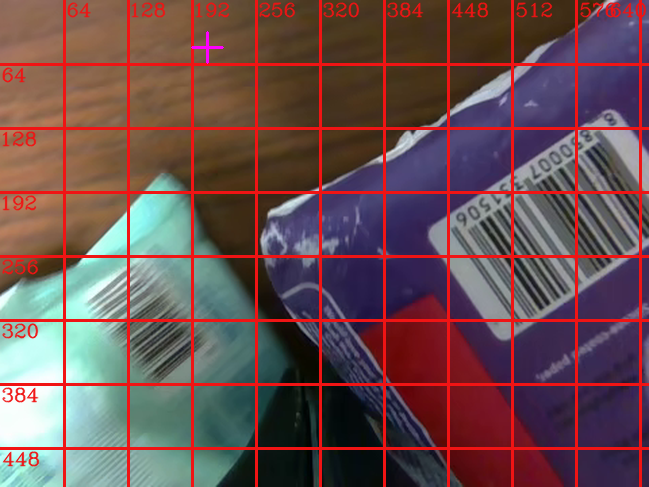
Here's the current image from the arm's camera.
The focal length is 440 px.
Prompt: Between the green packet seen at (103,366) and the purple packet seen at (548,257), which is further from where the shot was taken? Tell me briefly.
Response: I think the green packet.

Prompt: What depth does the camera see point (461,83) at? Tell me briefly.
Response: Roughly 12.0cm from the viewpoint.

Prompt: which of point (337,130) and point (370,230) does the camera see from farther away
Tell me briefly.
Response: Point (337,130) is the more distant one.

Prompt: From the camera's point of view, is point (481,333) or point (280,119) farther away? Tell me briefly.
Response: Point (280,119) is the more distant one.

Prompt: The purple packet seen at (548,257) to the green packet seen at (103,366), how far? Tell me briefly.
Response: Close to 9.2cm.

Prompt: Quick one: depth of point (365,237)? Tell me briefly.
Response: Somewhere near 7.3cm.

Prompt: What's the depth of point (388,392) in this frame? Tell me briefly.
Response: Looks like 7.6cm.

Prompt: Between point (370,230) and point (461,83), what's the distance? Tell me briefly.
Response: About 6.9cm.

